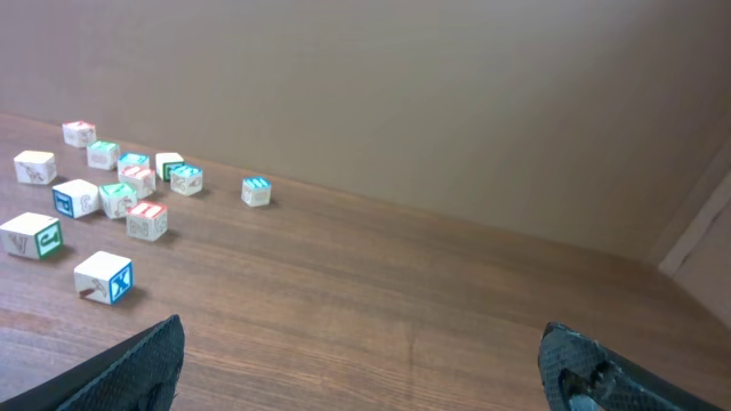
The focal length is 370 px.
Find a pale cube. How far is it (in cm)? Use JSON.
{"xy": [103, 274], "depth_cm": 30.3}
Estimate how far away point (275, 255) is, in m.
0.430
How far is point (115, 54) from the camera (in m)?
0.571
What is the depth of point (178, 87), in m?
0.588
